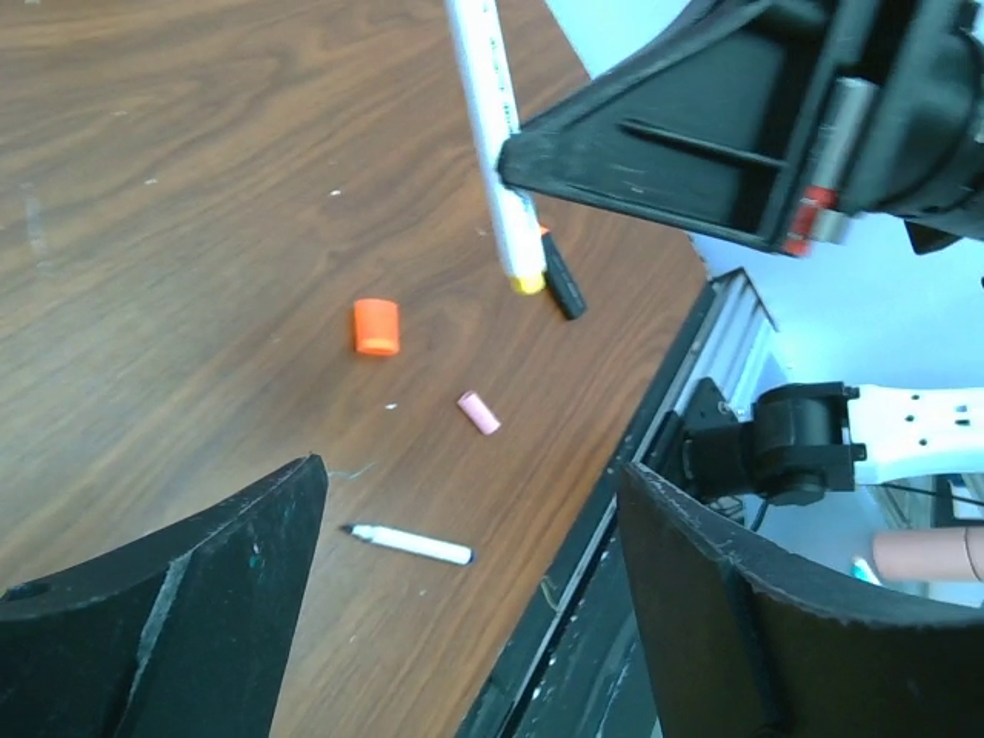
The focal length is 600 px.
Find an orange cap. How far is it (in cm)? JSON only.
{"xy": [377, 315], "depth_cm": 35.8}
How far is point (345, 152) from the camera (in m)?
0.39
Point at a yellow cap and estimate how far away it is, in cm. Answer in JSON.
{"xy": [528, 285], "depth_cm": 18.1}
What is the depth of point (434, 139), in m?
0.45
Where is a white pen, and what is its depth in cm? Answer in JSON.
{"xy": [374, 534], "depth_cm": 33.2}
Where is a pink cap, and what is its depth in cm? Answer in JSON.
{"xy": [483, 418], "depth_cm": 40.2}
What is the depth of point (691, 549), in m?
0.10
